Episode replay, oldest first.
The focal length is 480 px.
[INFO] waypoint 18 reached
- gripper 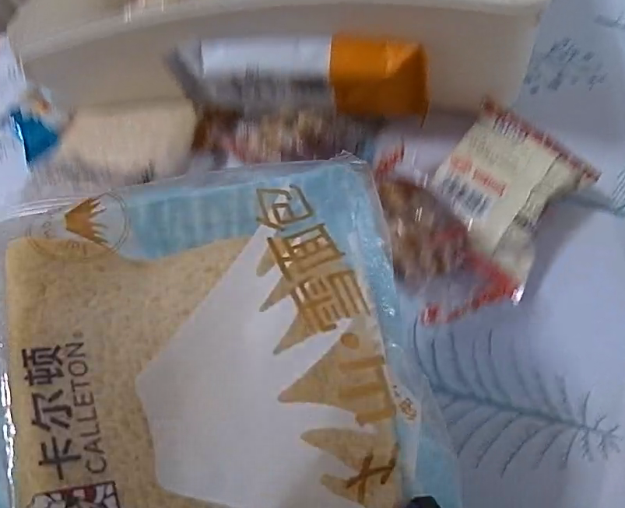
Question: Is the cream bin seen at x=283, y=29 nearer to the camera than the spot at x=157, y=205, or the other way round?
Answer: The spot at x=157, y=205

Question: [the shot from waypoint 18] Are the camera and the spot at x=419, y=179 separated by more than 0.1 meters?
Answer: Yes

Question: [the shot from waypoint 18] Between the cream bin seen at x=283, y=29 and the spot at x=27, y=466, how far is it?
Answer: 0.215 meters

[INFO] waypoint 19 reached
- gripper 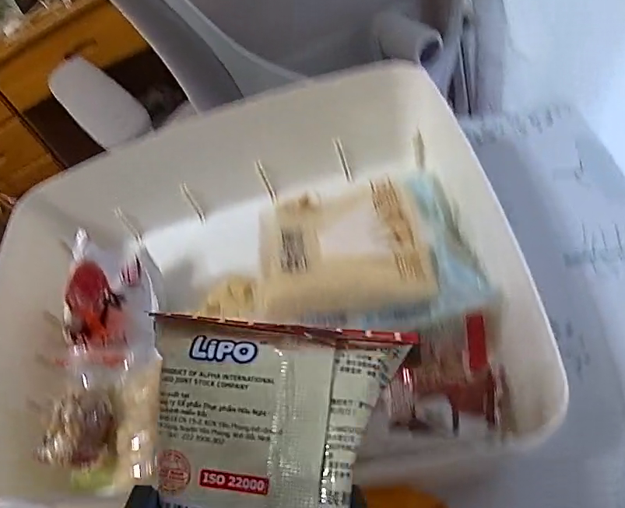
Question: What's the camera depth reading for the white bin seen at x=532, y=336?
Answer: 0.195 meters

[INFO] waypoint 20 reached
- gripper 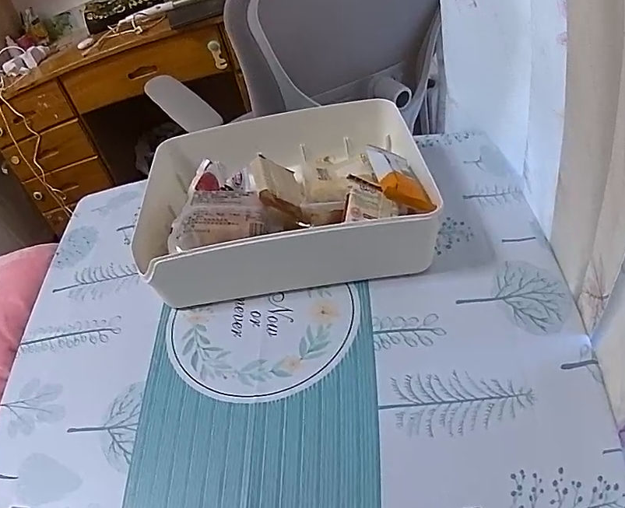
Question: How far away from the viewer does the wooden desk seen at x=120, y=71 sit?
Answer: 1.264 meters

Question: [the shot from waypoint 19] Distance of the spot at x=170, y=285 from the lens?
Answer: 0.350 meters

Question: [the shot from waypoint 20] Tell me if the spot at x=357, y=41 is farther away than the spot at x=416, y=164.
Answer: Yes

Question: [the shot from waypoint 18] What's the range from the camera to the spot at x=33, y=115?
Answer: 0.338 meters

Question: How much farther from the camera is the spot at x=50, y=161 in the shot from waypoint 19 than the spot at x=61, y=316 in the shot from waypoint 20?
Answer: 0.609 meters

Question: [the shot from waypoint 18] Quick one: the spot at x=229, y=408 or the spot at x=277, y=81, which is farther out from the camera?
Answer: The spot at x=277, y=81

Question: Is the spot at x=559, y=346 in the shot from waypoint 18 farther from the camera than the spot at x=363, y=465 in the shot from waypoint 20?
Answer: No

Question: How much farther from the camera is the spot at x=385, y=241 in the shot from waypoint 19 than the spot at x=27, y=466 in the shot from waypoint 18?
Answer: 0.179 meters

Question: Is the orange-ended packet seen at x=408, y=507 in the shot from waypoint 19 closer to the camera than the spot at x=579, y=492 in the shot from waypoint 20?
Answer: Yes

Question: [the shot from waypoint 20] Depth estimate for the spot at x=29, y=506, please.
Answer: 0.373 meters

